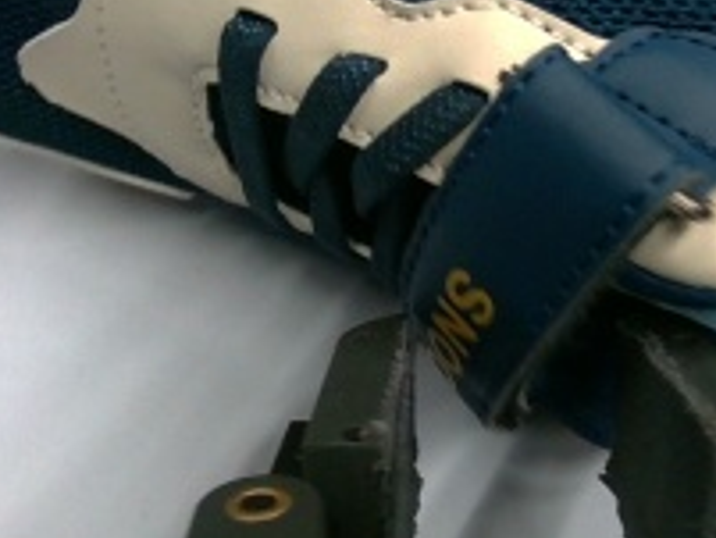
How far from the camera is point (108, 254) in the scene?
0.17 metres

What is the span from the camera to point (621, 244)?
2.93 inches

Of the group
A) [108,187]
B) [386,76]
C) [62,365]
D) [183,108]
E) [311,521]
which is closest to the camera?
[311,521]

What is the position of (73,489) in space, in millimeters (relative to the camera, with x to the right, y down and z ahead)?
(-50, 40, 141)

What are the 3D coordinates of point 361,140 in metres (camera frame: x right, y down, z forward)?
(0.001, -0.019, 0.118)

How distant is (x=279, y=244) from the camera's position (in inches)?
6.85

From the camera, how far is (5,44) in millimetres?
143

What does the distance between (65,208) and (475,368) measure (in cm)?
12.1

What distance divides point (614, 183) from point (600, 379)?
4.0cm

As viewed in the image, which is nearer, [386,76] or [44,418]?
[386,76]

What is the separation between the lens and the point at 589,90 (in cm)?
7.8

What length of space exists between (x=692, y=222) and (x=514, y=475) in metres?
0.07

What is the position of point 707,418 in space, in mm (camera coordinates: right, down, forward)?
(34, 14, 70)

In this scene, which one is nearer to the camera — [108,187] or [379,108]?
[379,108]

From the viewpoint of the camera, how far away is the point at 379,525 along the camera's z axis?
0.07 meters

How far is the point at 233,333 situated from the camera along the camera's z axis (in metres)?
0.16

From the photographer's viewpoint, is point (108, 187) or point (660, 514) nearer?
point (660, 514)

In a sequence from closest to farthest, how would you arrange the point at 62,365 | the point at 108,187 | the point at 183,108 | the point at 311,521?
the point at 311,521 < the point at 183,108 < the point at 62,365 < the point at 108,187

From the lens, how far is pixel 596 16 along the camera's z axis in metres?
0.10

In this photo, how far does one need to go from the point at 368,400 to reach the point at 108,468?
82 mm

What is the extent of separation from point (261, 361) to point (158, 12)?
6.6 cm

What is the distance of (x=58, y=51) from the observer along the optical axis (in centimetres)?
14.0

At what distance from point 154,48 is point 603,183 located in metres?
0.08
